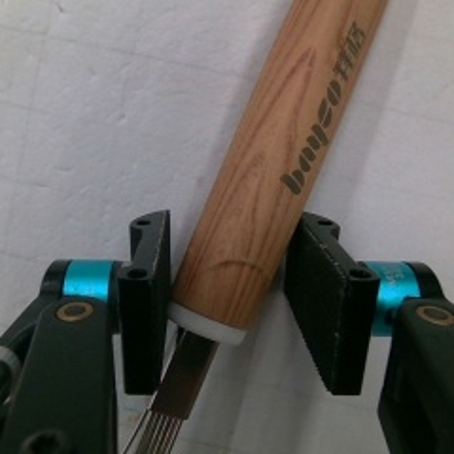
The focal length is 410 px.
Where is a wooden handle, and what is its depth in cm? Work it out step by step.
Pixel: (316, 55)
Opposite edges: (236, 136), (318, 170)
Size in the image = sqrt((318 - 236)**2 + (170 - 136)**2) = 89 px
True size ~ 1.8 cm
Distance = focal length * true size / size in the image = 410 * 1.8 / 89 = 8.3 cm
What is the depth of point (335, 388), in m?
0.07
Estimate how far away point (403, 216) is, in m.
0.11
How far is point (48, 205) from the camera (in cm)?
11.0
